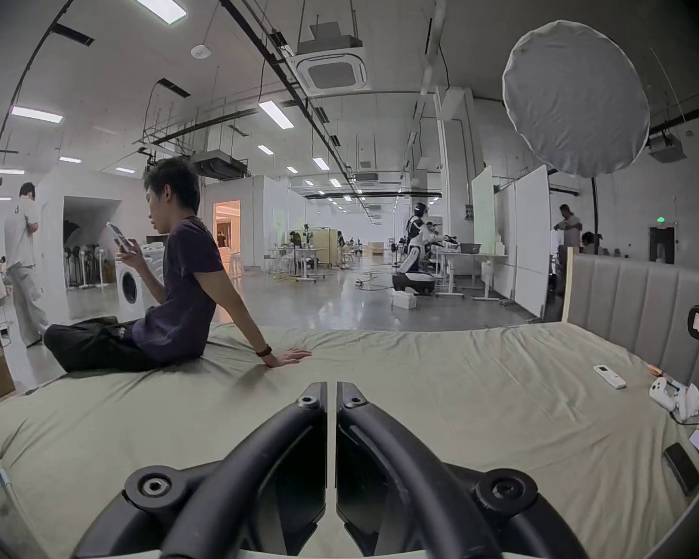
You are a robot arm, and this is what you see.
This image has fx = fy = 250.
Question: Is the distance from the camera to the surface at [500, 172] smaller than the distance from the camera to the surface at [461, 93]? (yes/no)
Answer: no

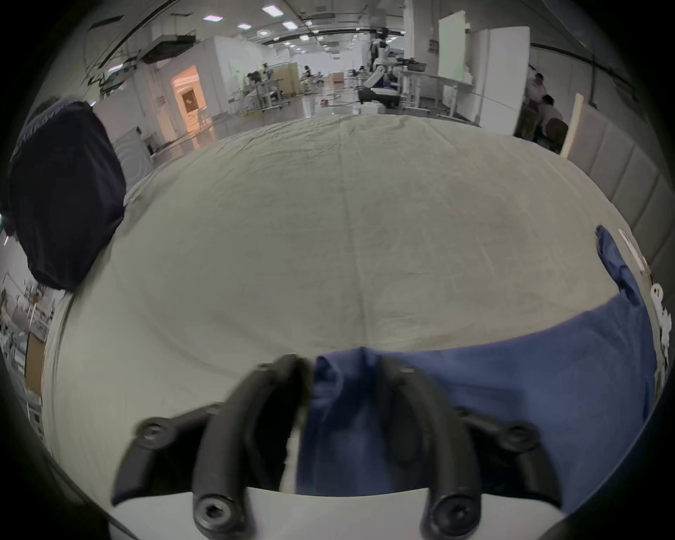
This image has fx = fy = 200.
Question: Is the distance from the camera to the surface at [186, 148] smaller than the distance from the camera to the surface at [296, 126]? (yes/no)
Answer: no

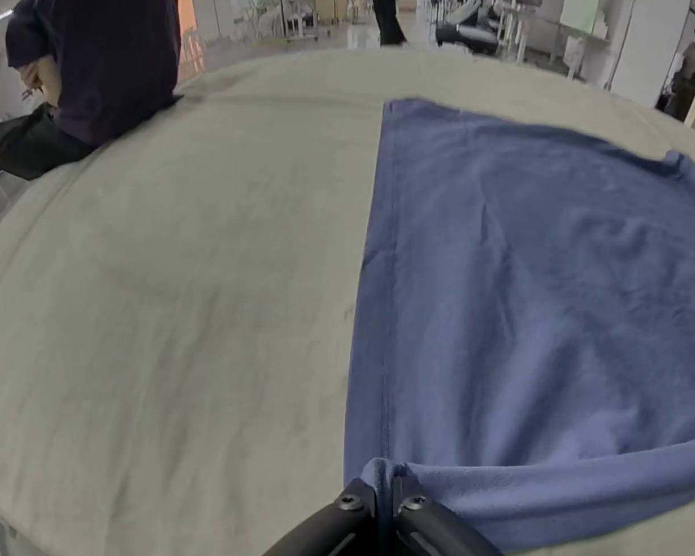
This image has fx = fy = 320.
Question: Is the distance from the camera to the surface at [317, 317] smaller than the distance from the camera to the surface at [124, 207]? (yes/no)
Answer: yes

